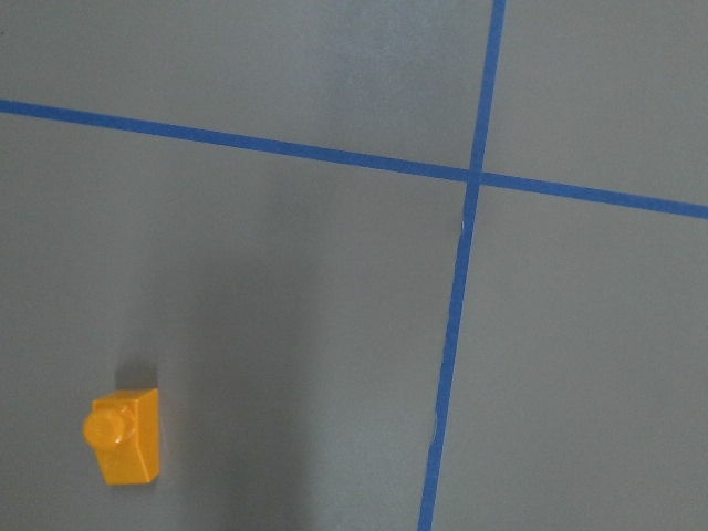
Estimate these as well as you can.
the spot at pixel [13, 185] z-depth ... 392 mm.
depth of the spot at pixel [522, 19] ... 405 mm.
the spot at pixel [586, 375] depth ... 387 mm.
